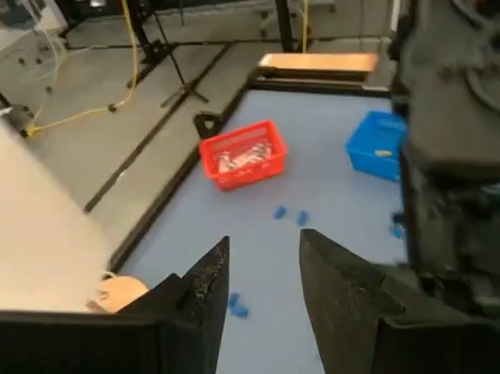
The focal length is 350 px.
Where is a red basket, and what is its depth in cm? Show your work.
Position in the image: (225, 146)
Endpoints: (204, 169), (283, 143)
Apparent span = √((283 − 204)² + (169 − 143)²) = 83 px
Real span ≈ 15.6 cm
Distance = focal length × real span ÷ apparent span = 350 × 15.6 ÷ 83 = 65.8 cm
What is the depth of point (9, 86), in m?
3.610
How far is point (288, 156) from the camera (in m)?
0.690
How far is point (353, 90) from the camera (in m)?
0.758
